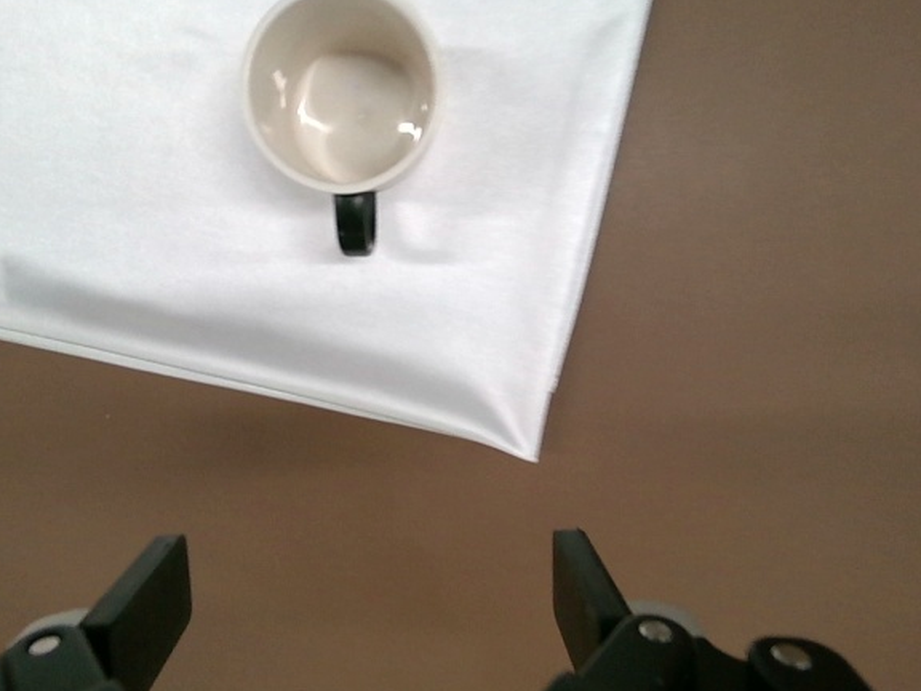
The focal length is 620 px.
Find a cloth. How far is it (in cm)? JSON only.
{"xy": [95, 210], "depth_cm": 37.5}
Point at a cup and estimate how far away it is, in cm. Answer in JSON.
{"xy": [339, 72], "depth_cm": 36.1}
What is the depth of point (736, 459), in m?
0.385
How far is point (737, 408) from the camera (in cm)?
38.1
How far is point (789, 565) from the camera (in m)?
0.392
